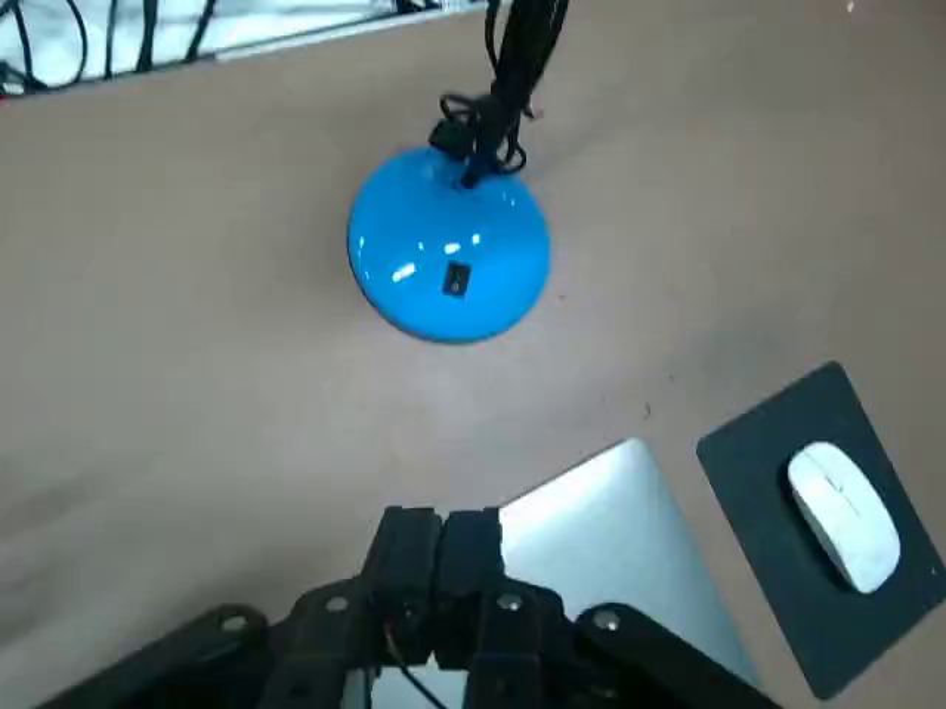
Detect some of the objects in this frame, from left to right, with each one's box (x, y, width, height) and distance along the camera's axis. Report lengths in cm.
- blue desk lamp: [347, 0, 222, 343]; 38.6 cm
- silver laptop: [372, 439, 386, 270]; 38.4 cm
- black mouse pad: [698, 362, 248, 337]; 42.2 cm
- white computer mouse: [788, 442, 112, 152]; 41.7 cm

